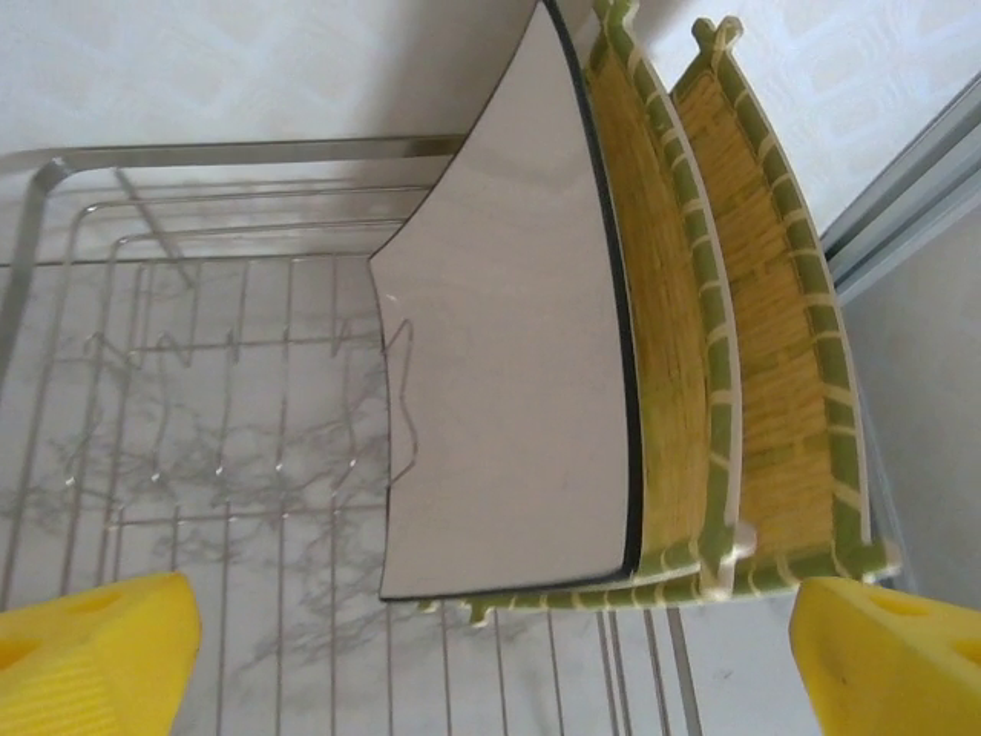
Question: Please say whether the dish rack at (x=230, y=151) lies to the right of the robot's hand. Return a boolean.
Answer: False

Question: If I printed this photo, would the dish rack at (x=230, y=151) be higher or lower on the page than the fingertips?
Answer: Higher

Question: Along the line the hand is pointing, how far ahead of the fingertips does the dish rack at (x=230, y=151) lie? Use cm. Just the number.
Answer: 28.0

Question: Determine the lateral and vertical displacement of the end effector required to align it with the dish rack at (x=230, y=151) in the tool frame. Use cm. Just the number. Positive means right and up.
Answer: [-14.7, 4.5]

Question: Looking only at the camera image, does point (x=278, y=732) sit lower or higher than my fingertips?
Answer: Lower

